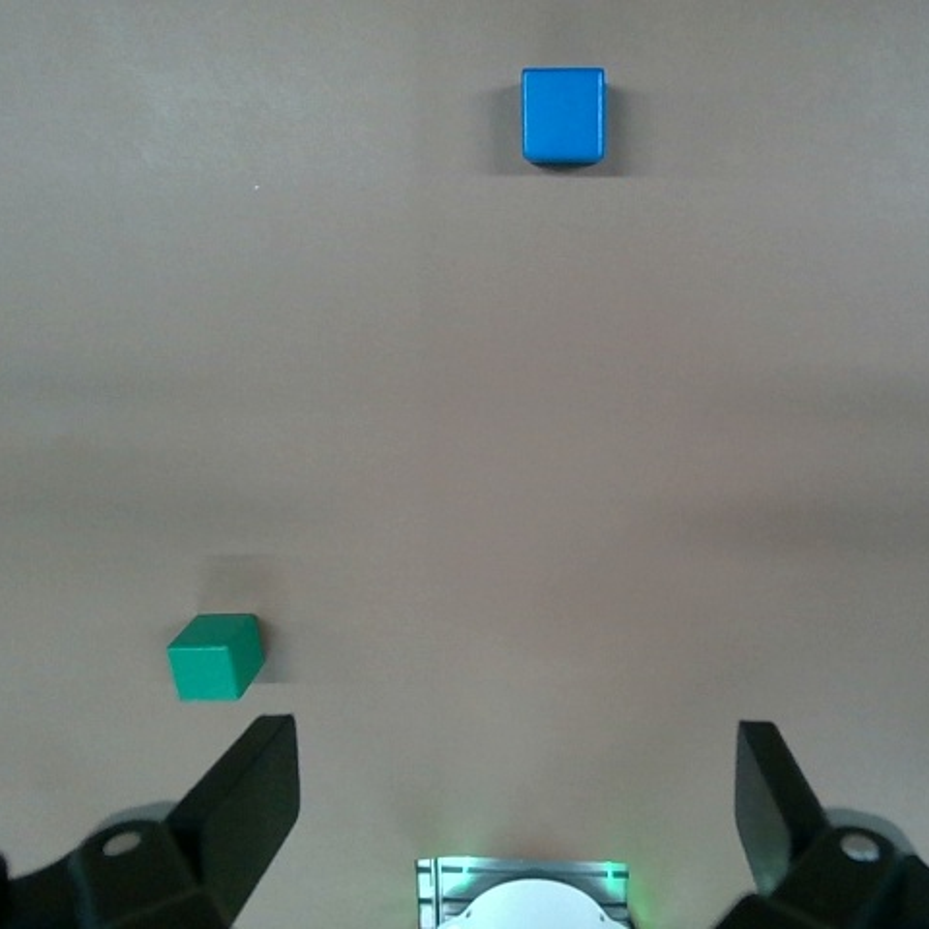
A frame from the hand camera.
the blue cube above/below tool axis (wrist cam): up by 23.5 cm
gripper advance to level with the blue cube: 30.7 cm
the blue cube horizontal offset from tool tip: right by 0.8 cm
